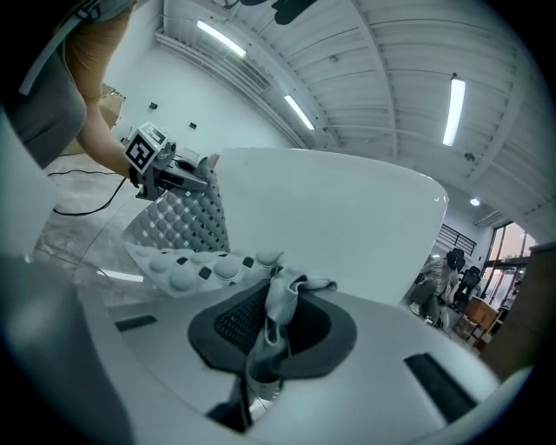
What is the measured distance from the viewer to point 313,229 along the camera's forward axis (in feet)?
1.081

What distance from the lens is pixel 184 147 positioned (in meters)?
2.330

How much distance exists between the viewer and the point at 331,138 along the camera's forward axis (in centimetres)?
315.5

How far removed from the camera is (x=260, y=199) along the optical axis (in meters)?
0.501

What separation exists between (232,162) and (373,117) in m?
2.994

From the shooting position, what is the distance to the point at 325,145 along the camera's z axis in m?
3.867

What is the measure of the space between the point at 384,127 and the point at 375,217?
10.639 feet

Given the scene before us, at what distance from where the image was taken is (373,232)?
0.235 metres

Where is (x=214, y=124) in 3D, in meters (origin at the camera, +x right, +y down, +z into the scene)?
(-1.624, -2.396, 2.763)

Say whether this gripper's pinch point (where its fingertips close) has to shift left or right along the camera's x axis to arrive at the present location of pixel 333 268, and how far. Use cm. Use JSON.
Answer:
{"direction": "right", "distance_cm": 13.4}

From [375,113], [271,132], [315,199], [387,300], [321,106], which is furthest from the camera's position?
[271,132]

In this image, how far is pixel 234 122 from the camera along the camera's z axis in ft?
9.899

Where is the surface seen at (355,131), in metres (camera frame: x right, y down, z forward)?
(1.923, -2.126, 2.608)

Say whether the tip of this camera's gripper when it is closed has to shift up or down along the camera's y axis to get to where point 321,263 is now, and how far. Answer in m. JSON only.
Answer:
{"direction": "down", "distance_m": 0.056}

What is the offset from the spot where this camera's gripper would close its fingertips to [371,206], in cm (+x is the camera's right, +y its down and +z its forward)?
(20.8, -7.8, 14.0)

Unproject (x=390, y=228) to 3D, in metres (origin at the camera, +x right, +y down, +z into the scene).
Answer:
(0.224, 0.020, 0.213)

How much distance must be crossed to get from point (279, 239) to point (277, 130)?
447.6 cm

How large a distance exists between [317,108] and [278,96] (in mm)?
1130

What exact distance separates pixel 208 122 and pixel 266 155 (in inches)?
135.59

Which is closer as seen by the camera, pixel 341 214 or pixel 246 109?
pixel 341 214

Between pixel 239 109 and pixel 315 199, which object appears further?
pixel 239 109

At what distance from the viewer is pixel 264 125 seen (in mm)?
3504

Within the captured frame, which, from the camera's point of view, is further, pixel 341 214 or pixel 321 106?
pixel 321 106

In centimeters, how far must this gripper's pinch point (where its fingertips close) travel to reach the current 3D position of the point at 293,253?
25.6

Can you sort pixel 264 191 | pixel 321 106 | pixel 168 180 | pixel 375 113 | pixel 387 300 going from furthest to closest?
pixel 321 106 > pixel 375 113 > pixel 264 191 > pixel 168 180 > pixel 387 300

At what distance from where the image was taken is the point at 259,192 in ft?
1.694

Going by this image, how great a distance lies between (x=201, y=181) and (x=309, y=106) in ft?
11.270
